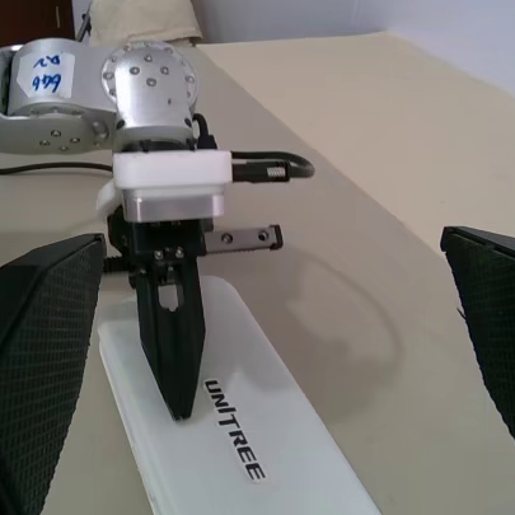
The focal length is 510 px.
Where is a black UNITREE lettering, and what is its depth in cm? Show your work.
Pixel: (225, 410)
Opposite edges: (210, 379), (256, 483)
Size in pixels = √((256 - 210)² + (483 - 379)²) = 114 px
True size ≈ 5.8 cm
Depth = focal length × true size / size in pixels = 510 × 5.8 / 114 = 25.9 cm
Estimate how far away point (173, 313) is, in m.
0.249
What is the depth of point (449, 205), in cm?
47.0
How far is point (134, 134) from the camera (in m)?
0.264
